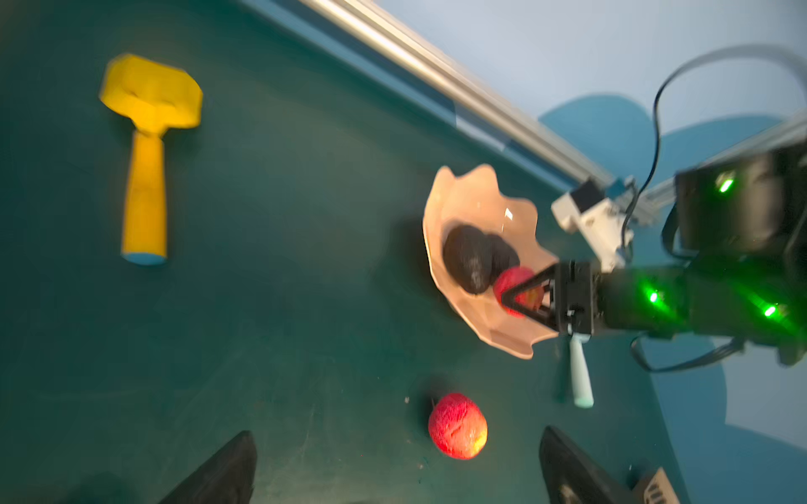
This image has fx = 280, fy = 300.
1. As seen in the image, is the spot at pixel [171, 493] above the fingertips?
No.
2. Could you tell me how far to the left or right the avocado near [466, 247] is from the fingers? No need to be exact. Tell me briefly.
Probably 8 centimetres right.
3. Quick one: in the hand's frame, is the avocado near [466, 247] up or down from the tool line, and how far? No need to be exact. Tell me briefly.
Go 5 centimetres down.
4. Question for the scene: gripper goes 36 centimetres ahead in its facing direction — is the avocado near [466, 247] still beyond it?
No.
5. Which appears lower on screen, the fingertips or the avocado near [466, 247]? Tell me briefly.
The fingertips are lower in the photo.
